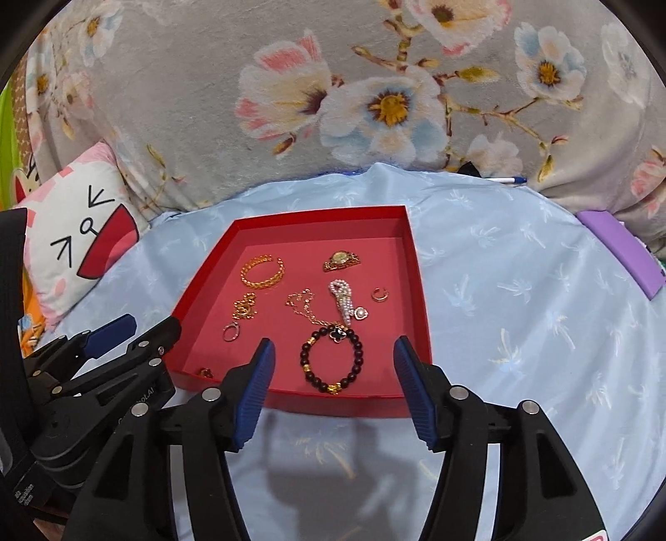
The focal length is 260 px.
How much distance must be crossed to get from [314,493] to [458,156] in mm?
533

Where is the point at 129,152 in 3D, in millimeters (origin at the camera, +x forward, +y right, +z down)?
(401, -476, -295)

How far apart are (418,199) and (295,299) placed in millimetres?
237

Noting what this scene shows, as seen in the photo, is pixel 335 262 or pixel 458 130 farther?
pixel 458 130

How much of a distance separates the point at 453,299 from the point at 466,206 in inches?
6.61

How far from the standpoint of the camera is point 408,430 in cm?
16.7

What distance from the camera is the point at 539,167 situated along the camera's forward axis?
0.358m

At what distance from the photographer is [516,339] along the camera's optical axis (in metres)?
0.201

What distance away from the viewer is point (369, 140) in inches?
15.92

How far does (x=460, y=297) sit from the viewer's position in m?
0.253

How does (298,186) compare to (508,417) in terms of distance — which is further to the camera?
(298,186)

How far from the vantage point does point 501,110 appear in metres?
0.299

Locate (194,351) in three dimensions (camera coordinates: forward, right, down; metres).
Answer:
(0.247, -0.154, 0.079)

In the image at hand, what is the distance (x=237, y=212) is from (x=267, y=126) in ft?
0.543

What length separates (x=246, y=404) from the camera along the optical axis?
0.074 m

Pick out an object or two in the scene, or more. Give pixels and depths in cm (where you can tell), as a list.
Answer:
- pearl bracelet (342, 301)
- small heart pendant (361, 313): 25.2 cm
- full white pen (509, 180): 39.7 cm
- dark bead bracelet (331, 360)

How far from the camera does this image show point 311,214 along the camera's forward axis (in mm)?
333
